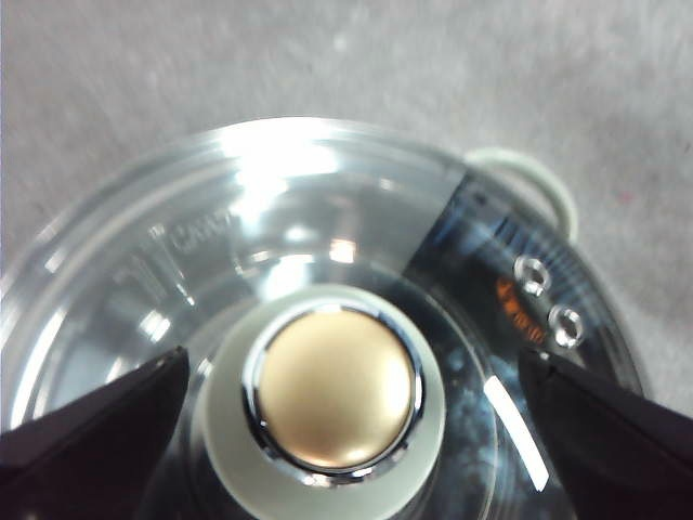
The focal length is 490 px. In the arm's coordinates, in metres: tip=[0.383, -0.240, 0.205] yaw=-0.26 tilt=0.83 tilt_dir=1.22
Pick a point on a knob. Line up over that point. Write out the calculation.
Knob: pixel (338, 385)
Going straight down, the gripper lands at: (354, 360)
Gap right in the image ≈ -0.004 m
Gap up in the image ≈ -0.007 m
Image right, in the arm's axes = (cos(yaw), sin(yaw)) = (cos(-0.26), sin(-0.26)) = (0.966, -0.257)
Image up, in the arm's axes = (-sin(yaw), cos(yaw)) = (0.257, 0.966)
Move = gap right · image right + gap up · image up = -0.004 · (0.966, -0.257) + (-0.007) · (0.257, 0.966) = (-0.006, -0.006) m
Target = tip + move = (0.383, -0.240) + (-0.006, -0.006) = (0.377, -0.246) m
Length of the move = √((-0.006)² + (-0.006)²) = 0.008 m
Already lined up (within 0.02 m)? 0.008 < 0.02, so yes
